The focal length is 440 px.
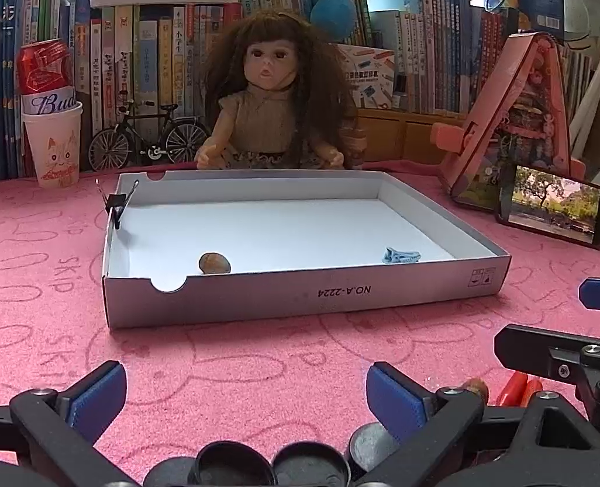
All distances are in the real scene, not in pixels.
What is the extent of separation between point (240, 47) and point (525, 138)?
0.378 meters

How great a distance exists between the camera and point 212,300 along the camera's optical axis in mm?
249

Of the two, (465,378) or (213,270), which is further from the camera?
(213,270)

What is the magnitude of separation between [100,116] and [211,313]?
41.4 centimetres

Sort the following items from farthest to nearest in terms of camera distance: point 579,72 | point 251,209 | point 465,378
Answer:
1. point 579,72
2. point 251,209
3. point 465,378

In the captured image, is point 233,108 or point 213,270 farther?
point 233,108

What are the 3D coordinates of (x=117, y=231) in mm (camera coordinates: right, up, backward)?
(-148, 11, -334)

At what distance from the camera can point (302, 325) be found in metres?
0.267

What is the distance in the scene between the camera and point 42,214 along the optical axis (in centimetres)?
39.3

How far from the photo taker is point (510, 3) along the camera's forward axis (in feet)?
2.279

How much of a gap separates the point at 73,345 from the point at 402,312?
21.4cm

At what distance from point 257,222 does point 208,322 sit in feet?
0.560

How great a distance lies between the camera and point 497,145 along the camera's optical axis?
1.690 feet

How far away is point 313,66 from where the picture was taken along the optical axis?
0.492 meters

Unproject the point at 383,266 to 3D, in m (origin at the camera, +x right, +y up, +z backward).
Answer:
(0.055, -0.015, -0.281)

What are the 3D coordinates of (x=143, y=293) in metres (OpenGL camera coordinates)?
(-0.087, -0.028, -0.232)

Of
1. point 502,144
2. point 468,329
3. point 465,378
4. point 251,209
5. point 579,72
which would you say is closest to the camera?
point 465,378

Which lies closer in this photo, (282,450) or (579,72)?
(282,450)

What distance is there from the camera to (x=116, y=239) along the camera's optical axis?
1.054 feet

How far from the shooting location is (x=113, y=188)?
47.6cm

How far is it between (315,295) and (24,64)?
16.23 inches

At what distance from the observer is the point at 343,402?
0.687 feet

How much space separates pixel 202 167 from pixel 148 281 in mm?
262
